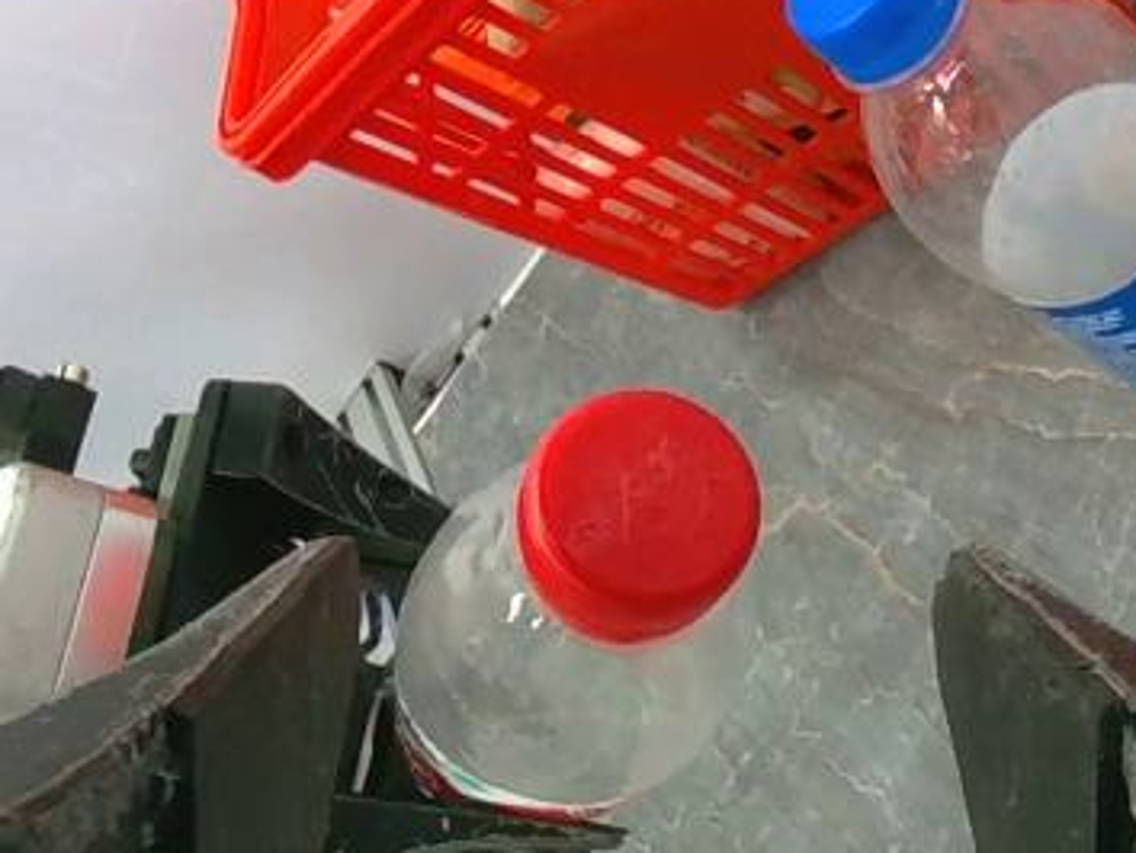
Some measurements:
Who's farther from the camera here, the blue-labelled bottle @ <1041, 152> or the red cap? blue-labelled bottle
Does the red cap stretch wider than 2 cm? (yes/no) Yes
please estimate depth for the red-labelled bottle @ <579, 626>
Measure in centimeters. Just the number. 17.3
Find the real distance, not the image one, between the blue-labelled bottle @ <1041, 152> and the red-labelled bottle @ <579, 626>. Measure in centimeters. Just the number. 14.2
